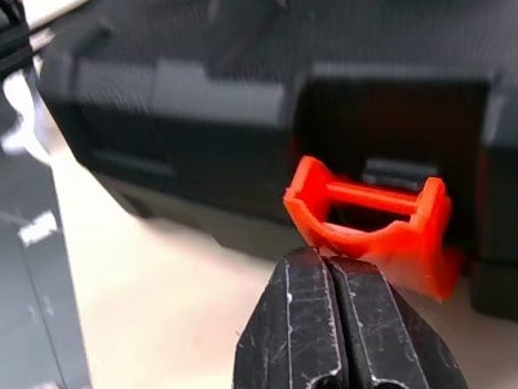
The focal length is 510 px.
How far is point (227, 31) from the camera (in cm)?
11.7
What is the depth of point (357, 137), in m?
0.097
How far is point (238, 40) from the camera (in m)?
0.113
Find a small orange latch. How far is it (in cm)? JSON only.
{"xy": [406, 248], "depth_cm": 8.7}
